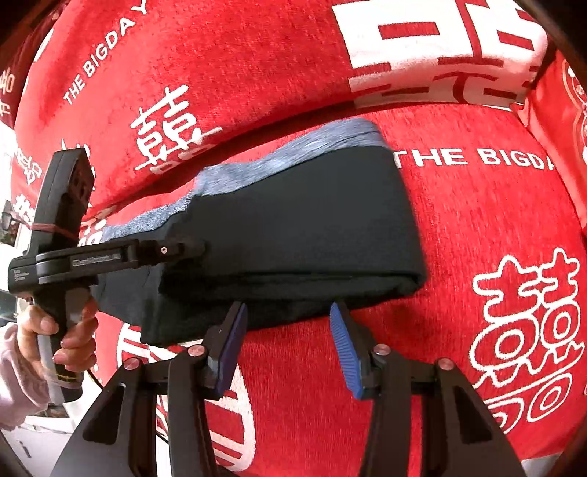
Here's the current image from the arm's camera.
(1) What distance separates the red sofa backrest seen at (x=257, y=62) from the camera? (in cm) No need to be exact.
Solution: 20 cm
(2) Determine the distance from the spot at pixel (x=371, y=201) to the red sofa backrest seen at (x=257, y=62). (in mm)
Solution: 214 mm
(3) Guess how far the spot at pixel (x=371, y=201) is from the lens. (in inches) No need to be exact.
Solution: 6 in
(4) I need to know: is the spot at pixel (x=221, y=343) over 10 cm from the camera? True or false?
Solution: false
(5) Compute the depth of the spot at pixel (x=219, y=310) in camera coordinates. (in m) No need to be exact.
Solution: 0.20 m
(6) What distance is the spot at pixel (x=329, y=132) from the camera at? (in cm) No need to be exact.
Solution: 19 cm
